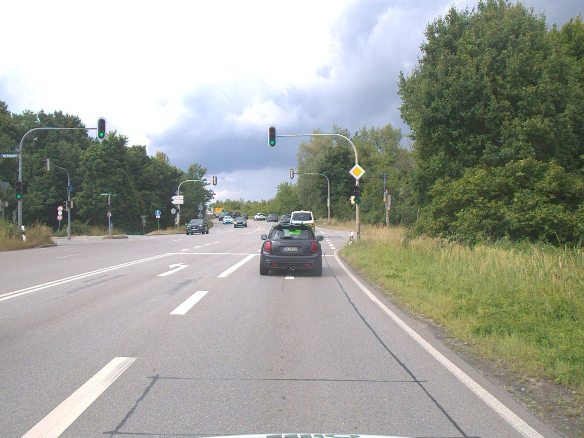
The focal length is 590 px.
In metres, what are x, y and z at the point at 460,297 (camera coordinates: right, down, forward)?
(3.20, 1.42, 11.23)

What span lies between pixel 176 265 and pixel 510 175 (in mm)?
13501

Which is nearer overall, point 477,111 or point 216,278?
point 216,278

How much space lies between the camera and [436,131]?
26.4 m

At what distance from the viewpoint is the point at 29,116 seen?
78868 millimetres

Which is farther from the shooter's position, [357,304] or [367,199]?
[367,199]

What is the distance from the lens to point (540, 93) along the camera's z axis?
24069mm

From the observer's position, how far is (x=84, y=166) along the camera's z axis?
223 feet

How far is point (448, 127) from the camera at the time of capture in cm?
2582

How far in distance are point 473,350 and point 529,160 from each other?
1778 centimetres

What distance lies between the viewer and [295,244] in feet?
50.7

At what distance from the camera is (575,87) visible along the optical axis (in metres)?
24.7

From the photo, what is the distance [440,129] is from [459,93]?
1.63 metres

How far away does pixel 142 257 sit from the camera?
76.4 ft

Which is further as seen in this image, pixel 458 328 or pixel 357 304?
pixel 357 304

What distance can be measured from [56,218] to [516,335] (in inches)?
2754

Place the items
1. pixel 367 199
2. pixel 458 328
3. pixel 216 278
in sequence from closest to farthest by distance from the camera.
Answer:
pixel 458 328 → pixel 216 278 → pixel 367 199

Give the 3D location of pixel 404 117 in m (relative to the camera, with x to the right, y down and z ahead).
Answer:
(5.49, -4.74, 28.88)

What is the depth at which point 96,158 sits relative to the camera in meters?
66.6

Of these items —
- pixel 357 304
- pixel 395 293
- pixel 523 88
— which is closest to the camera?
pixel 357 304

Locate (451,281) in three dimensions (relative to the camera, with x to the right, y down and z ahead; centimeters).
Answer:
(352, 131, 1311)

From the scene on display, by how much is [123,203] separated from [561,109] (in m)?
53.3

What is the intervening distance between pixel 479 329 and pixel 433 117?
18971mm
